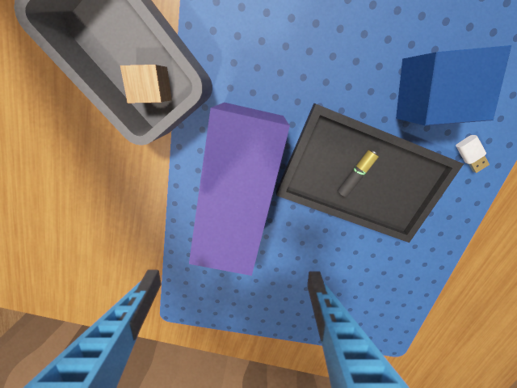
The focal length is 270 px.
the tray located at (383, 187) offset from gripper (L/R) (m):
0.13 right
lateral and vertical fingertip move to the plug (m):
0.19 right and 0.04 up
claw alignment to the battery (m):
0.10 right and 0.02 up
depth reading for the battery (m):
0.23
